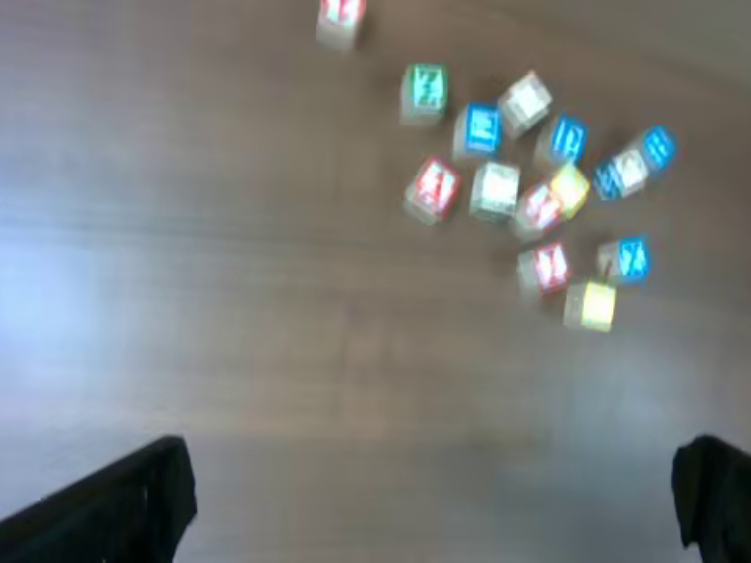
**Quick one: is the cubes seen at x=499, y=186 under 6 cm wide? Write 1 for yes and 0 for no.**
1

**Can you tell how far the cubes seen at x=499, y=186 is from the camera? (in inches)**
Its depth is about 16.2 in.

